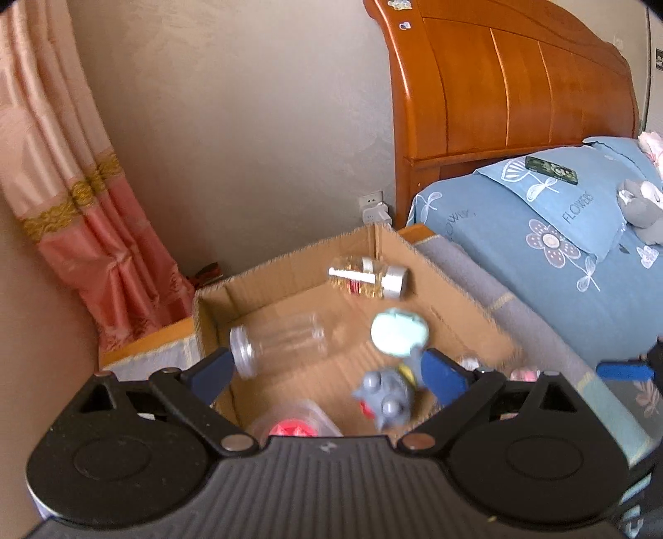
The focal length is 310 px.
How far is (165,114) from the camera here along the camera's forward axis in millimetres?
631

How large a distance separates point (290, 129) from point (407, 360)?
731mm

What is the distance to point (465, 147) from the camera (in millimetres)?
756

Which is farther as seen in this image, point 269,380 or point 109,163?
point 109,163

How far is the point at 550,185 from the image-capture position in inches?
24.04

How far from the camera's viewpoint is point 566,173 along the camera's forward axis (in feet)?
2.029

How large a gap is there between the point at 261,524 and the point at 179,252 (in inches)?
38.18

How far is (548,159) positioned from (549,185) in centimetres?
15.1

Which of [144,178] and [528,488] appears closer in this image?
[528,488]

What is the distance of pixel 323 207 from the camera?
97.9cm

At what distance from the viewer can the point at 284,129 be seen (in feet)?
2.548

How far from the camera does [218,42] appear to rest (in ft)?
1.859

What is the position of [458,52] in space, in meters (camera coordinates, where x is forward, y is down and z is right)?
(0.614, -0.612, 0.351)

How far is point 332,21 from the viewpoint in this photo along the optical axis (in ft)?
2.005

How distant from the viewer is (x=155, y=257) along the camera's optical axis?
65.0cm

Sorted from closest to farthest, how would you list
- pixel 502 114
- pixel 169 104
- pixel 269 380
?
pixel 269 380 < pixel 169 104 < pixel 502 114

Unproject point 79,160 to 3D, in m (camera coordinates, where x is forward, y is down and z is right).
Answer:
(0.395, -0.215, -0.455)

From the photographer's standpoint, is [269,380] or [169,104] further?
[169,104]

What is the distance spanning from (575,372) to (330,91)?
33.18 inches

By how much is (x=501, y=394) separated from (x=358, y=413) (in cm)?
21.2

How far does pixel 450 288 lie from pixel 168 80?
0.782 m

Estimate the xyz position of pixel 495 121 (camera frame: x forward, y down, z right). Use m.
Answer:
(0.734, -0.467, 0.498)

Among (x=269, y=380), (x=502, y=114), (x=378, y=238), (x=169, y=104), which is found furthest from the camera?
(x=502, y=114)
